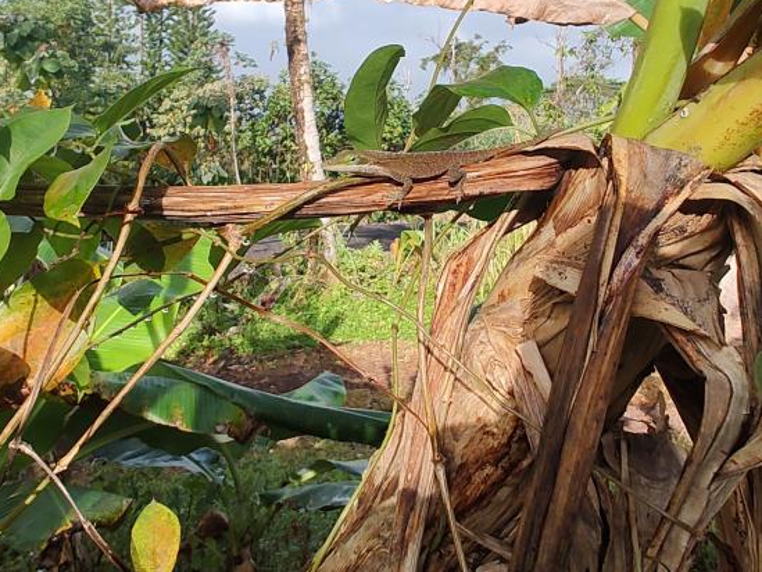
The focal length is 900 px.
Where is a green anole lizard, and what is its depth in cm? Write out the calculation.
Position in the image: (392, 172)
Edge pixels: (242, 228), (544, 136)
Size in the image = sqrt((544 - 242)**2 + (228 - 136)**2) = 316 px
Physical size ~ 16.3 cm
Distance from the camera = focal length * physical size / size in the image = 900 * 16.3 / 316 = 46.4 cm
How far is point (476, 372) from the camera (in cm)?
47.5
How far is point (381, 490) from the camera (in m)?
0.482
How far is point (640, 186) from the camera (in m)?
0.455
